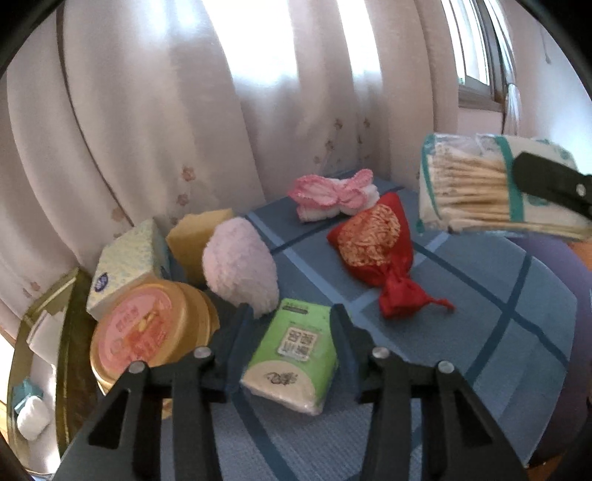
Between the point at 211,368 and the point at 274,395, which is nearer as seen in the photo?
the point at 211,368

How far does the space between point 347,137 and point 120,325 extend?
380 millimetres

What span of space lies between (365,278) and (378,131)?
304 millimetres

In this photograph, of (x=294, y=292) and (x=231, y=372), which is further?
(x=294, y=292)

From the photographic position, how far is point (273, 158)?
11.73 inches

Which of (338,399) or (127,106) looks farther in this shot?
(127,106)

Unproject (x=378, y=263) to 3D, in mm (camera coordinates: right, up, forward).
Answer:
(69, -8, 170)

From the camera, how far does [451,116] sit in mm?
212

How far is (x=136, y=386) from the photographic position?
0.176ft

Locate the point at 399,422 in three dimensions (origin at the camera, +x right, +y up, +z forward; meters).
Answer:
(0.029, -0.045, 0.043)

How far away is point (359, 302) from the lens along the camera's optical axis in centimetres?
17.4

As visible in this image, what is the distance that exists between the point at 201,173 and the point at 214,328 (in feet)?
0.655

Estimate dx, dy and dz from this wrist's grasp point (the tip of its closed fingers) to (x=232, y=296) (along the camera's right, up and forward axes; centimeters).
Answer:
(-3.7, 0.7, 1.2)

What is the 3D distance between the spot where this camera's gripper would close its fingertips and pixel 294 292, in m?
0.064

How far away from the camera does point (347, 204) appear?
0.238m

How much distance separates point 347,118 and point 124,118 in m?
0.312

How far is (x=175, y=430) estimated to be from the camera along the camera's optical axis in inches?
1.61

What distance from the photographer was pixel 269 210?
0.309m

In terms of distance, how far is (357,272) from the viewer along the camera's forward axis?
0.185 m

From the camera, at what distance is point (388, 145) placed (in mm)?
330

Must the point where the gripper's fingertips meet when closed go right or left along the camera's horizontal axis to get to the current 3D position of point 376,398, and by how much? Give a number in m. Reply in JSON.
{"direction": "right", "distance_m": 0.029}

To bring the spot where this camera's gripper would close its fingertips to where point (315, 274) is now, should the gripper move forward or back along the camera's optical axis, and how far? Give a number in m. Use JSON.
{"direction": "forward", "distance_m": 0.075}

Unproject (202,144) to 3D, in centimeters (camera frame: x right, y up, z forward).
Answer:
(-10.3, 12.9, 23.2)

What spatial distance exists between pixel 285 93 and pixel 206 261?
0.245 meters

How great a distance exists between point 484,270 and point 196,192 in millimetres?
341

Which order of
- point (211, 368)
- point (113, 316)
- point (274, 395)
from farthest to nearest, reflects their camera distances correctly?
point (113, 316)
point (274, 395)
point (211, 368)

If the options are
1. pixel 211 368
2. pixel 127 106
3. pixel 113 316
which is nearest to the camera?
pixel 211 368
